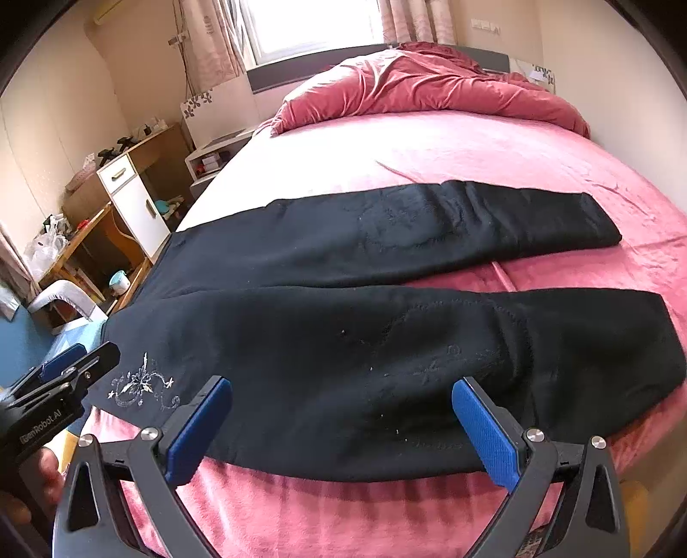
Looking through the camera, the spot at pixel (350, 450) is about 17.1 cm away.
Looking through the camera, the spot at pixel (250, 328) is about 23.4 cm away.
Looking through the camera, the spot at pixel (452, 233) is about 28.2 cm away.
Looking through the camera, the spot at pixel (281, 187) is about 48.8 cm away.
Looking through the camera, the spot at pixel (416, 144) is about 53.5 cm away.
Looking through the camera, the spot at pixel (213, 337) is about 23.8 cm away.
